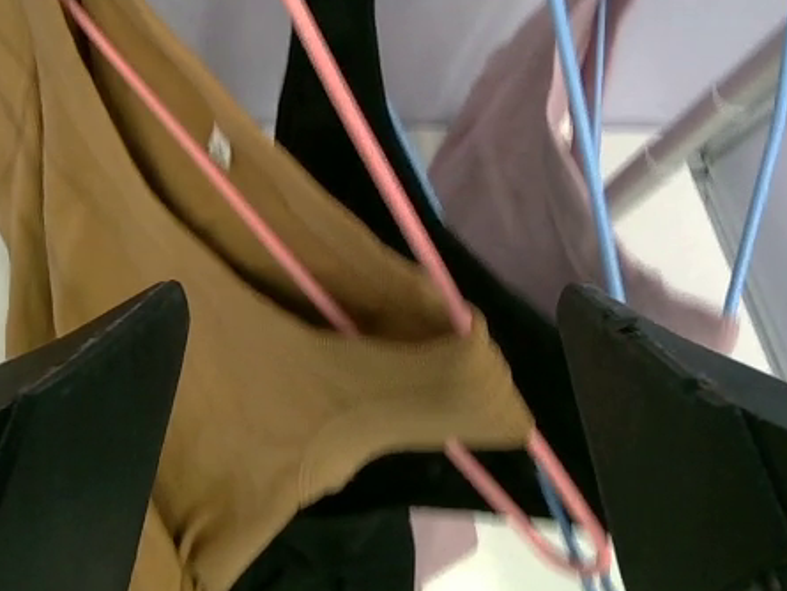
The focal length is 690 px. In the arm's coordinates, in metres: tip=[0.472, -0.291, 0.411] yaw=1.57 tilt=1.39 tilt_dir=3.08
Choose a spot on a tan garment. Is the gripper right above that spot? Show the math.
Tan garment: at (99, 206)
Going straight down, the gripper lands at: (246, 458)
Gap right in the image ≈ -0.079 m
Gap up in the image ≈ 0.092 m
Image right, in the arm's axes = (cos(yaw), sin(yaw)) = (cos(1.57), sin(1.57)) = (0.001, 1.000)
Image up, in the arm's axes = (-sin(yaw), cos(yaw)) = (-1.000, 0.001)
Move = gap right · image right + gap up · image up = -0.079 · (0.001, 1.000) + 0.092 · (-1.000, 0.001) = (-0.092, -0.079) m
New position = tip + move = (0.472, -0.291) + (-0.092, -0.079) = (0.380, -0.370) m
Length of the move = √((-0.092)² + (-0.079)²) = 0.121 m
Lined up (within 0.02 m)? 0.121 ≥ 0.02, so no
